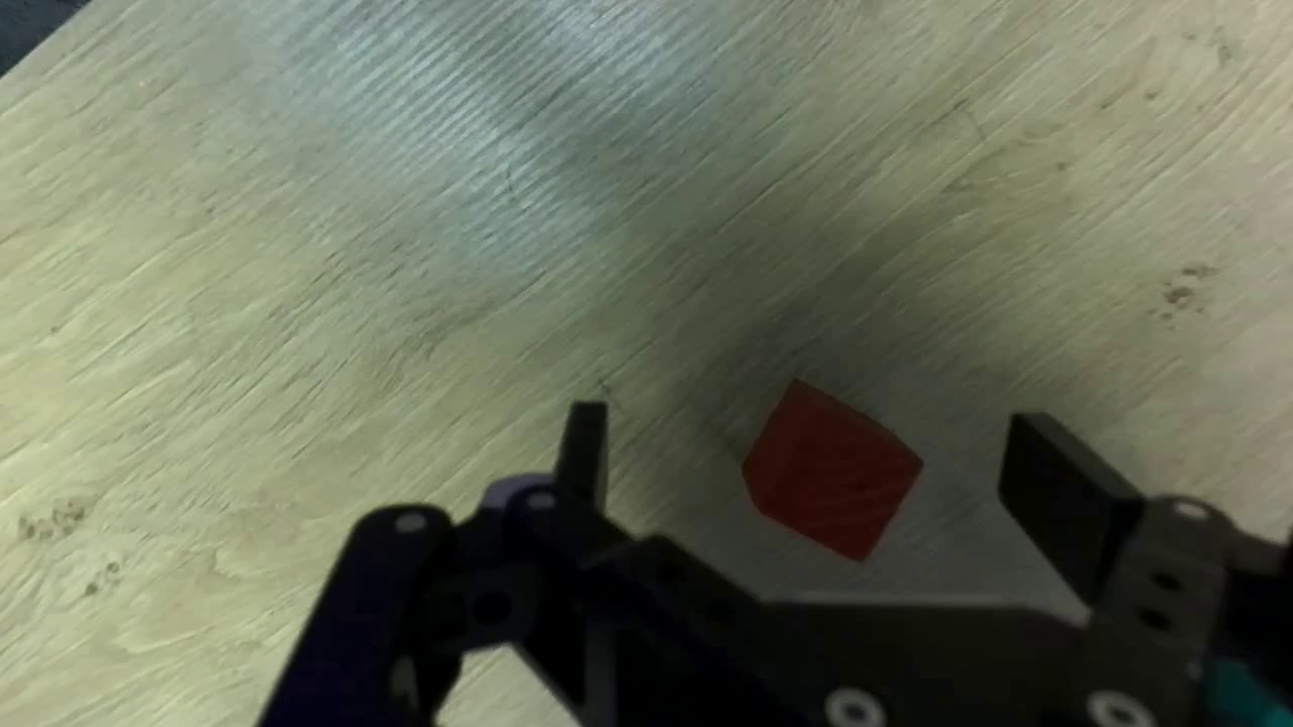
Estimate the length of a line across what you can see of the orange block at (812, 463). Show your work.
True size ≈ 5.2 cm
Edges: (760, 433), (897, 512)
Size in the image = √((897 − 760)² + (512 − 433)²) = 158 px
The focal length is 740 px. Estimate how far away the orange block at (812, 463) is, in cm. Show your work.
Distance = focal length × true size ÷ size in the image = 740 × 5.2 ÷ 158 = 24.4 cm
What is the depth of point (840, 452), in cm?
22.9
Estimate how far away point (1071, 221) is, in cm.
25.5
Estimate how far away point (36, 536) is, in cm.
27.0
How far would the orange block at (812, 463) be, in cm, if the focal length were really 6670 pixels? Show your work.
Distance = focal length × true size ÷ size in the image = 6670 × 5.2 ÷ 158 = 219.5 cm
